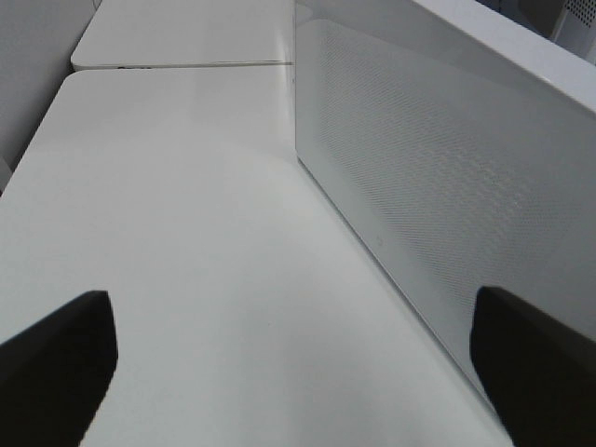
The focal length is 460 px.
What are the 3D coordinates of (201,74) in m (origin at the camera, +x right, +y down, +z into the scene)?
(-0.122, -0.165, 0.593)

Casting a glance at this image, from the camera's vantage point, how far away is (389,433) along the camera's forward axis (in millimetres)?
295

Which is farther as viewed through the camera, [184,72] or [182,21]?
[182,21]

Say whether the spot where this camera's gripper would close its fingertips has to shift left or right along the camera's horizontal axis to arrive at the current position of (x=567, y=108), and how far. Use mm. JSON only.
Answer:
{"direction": "right", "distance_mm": 106}

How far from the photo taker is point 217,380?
0.323 meters

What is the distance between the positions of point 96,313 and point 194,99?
1.580ft

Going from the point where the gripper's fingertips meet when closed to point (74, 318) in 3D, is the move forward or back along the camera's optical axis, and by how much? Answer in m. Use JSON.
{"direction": "back", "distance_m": 0.021}

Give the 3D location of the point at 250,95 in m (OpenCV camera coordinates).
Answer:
(-0.055, -0.131, 0.558)

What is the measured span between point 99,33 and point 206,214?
41.2cm

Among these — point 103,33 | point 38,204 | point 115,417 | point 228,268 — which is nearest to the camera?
point 115,417

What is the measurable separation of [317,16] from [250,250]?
19.6cm

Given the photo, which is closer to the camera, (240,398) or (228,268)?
(240,398)

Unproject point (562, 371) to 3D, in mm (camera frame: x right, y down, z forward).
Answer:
(50, 31, 86)

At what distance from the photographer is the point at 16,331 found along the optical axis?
1.171ft

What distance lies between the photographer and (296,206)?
1.418ft

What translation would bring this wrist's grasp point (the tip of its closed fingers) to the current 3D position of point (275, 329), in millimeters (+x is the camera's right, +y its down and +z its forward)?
(-16, 63, 227)

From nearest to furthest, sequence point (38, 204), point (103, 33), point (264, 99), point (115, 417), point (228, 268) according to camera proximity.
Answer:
point (115, 417), point (228, 268), point (38, 204), point (264, 99), point (103, 33)

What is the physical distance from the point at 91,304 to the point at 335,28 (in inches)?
10.77

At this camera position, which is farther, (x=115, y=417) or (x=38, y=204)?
(x=38, y=204)

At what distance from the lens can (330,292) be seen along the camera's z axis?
0.367m

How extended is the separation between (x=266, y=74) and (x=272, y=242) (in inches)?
10.73

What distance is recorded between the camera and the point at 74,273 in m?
0.392

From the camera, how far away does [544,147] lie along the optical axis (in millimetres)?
197

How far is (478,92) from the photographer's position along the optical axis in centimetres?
22.1

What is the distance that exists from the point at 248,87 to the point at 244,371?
0.359 meters

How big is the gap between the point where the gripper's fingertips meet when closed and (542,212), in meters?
0.146

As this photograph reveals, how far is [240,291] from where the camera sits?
1.221ft
